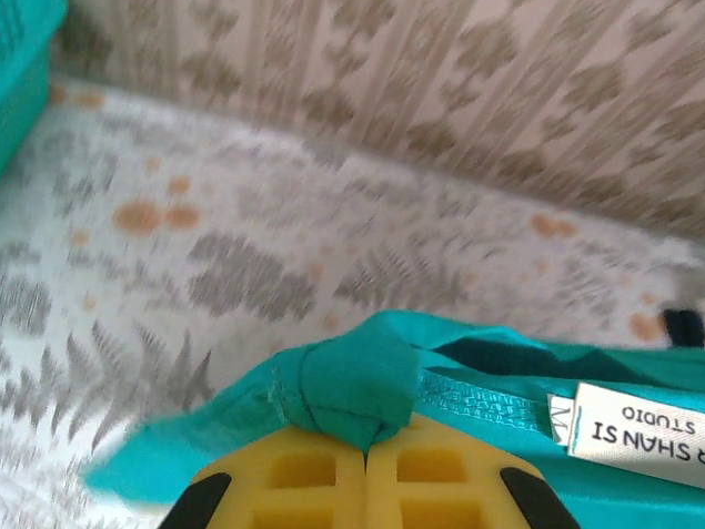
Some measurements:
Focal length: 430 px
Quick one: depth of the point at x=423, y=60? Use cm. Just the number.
47.5
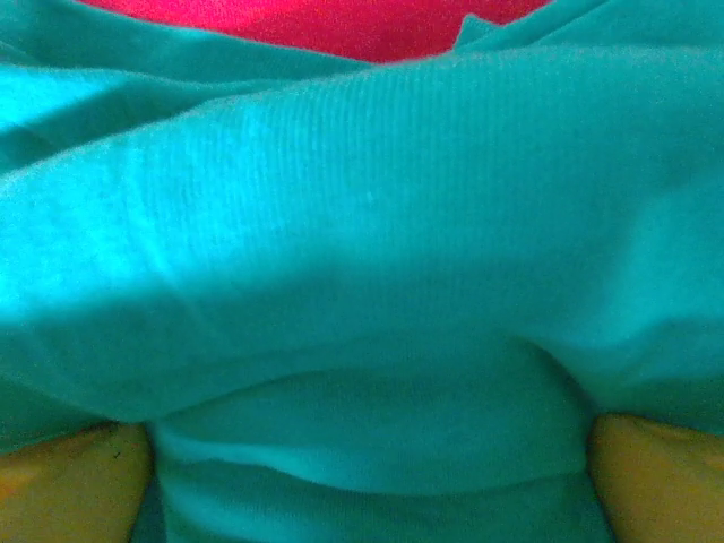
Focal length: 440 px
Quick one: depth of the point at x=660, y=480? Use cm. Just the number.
7.3
